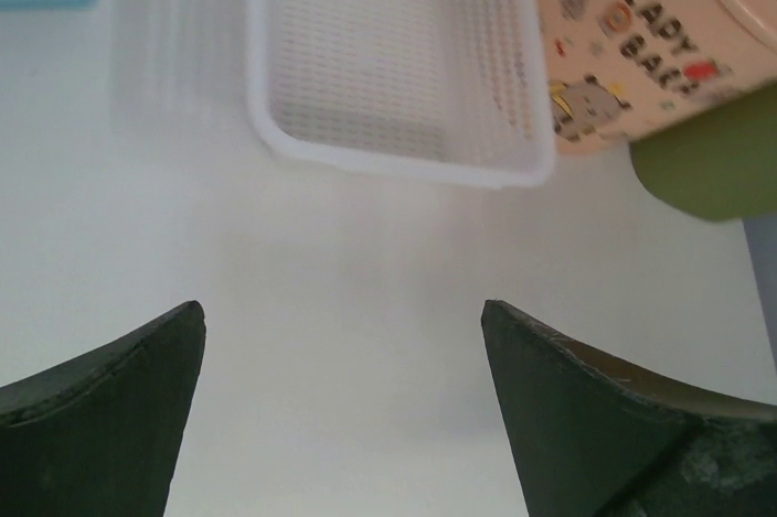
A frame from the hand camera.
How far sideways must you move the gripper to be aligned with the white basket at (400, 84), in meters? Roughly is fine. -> About 0.06 m right.
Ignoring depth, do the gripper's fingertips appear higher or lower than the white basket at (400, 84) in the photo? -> The gripper's fingertips are lower in the photo.
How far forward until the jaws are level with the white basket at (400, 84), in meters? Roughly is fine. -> Approximately 0.36 m.
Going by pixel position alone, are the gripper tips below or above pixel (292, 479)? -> In the shot, the gripper tips are above pixel (292, 479).
